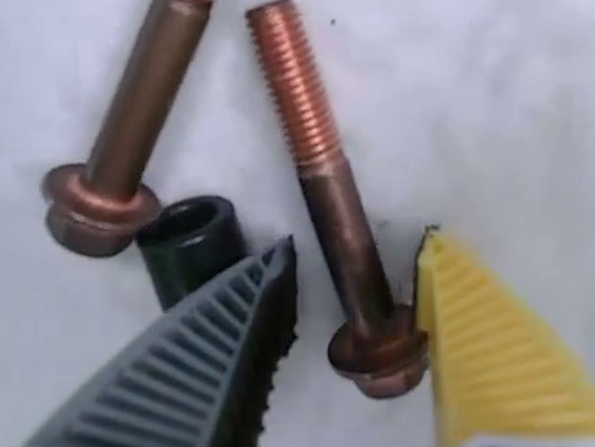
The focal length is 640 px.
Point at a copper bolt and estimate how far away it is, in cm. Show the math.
Pixel: (322, 174)
Endpoints: (246, 14), (395, 394)
Size in pixels = sqrt((395 - 246)^2 + (394 - 14)^2) = 408 px
Physical size: about 7.8 cm
Distance from the camera = focal length * physical size / size in pixels = 640 * 7.8 / 408 = 12.2 cm
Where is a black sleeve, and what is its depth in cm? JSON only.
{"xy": [190, 238], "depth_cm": 12.3}
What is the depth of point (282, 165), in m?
0.131
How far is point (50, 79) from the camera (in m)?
0.126
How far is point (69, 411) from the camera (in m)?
0.085
